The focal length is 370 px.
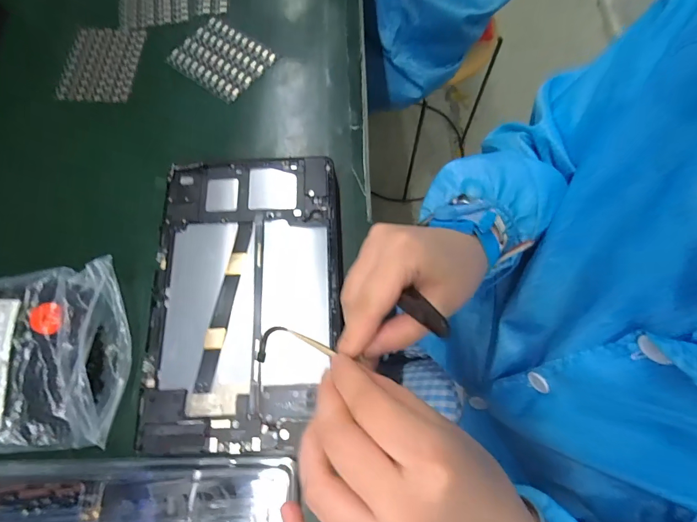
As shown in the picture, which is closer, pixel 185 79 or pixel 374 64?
pixel 185 79

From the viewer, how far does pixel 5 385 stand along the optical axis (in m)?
0.28

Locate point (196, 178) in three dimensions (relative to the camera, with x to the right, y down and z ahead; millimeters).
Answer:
(-136, -74, 335)

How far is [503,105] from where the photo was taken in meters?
1.47

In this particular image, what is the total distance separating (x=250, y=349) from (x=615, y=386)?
254mm

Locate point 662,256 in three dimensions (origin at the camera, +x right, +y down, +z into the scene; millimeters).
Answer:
(179, -3, 215)

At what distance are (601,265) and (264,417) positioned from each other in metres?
0.26

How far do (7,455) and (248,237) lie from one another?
24.8 cm

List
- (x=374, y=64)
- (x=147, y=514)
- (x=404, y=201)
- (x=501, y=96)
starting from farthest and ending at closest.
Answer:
(x=501, y=96) > (x=404, y=201) > (x=374, y=64) > (x=147, y=514)

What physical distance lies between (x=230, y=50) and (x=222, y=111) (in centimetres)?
8.4

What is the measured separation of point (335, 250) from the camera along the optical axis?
1.040 ft

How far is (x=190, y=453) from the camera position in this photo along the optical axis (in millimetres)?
266

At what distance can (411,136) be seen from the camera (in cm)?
112.5

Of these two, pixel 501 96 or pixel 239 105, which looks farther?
pixel 501 96

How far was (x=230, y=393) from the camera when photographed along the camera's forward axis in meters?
0.28

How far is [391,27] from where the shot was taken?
61.3cm

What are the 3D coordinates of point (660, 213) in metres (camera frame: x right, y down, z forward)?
(0.178, -0.027, 0.216)

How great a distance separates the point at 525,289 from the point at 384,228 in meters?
0.18

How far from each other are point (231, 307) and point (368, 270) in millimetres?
148

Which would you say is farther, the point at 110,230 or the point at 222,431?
the point at 110,230

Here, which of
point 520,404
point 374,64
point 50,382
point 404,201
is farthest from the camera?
point 404,201

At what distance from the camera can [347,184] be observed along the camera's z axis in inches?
14.37

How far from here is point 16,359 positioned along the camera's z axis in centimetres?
29.1
